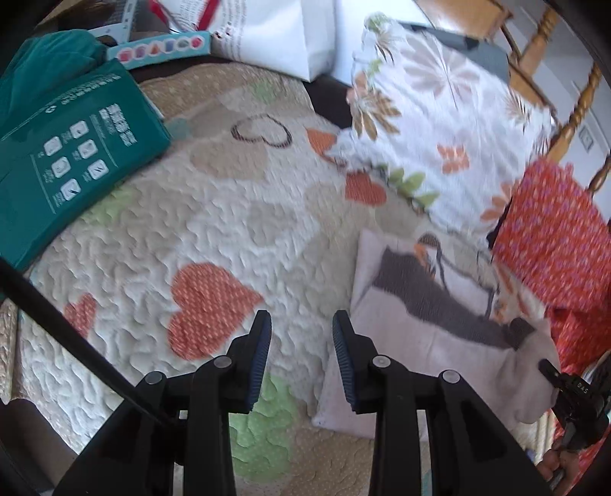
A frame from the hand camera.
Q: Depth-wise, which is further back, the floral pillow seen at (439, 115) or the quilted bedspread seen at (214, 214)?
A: The floral pillow
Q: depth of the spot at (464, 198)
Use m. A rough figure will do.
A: 0.36 m
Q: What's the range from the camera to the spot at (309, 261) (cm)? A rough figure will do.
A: 26 cm
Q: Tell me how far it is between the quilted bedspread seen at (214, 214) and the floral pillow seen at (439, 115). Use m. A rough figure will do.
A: 0.42 m
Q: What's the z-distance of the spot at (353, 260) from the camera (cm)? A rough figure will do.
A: 29 cm
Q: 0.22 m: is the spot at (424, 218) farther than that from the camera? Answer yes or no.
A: Yes
